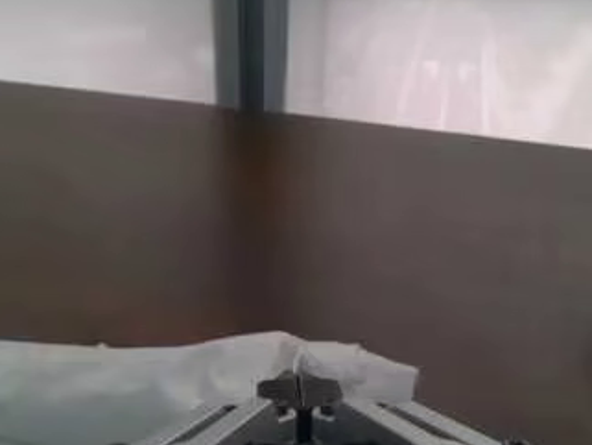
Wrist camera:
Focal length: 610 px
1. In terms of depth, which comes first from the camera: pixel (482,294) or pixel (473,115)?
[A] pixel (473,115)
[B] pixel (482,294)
B
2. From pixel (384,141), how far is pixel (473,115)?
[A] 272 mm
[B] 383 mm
A
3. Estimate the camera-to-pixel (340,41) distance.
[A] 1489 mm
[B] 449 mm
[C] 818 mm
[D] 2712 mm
C
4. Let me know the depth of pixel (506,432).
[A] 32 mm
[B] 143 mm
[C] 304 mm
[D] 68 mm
C
